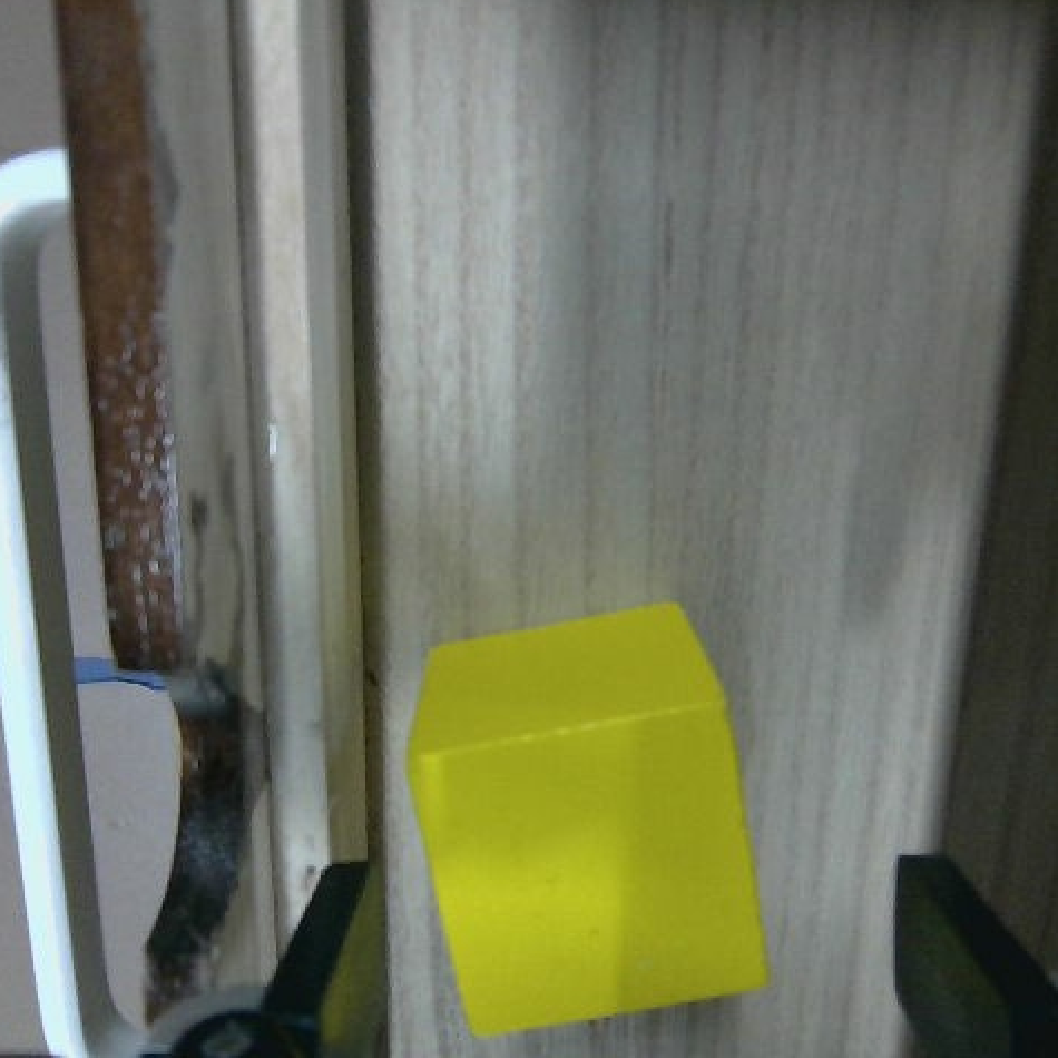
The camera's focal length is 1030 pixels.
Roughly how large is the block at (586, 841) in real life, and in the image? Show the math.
True span ≈ 6.7 cm
Edges: (546, 625), (619, 1013)
Span in the image = √((619 - 546)² + (1013 - 625)²) = 395 px
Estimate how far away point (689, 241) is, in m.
0.184
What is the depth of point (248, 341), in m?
0.145
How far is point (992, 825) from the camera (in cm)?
21.4
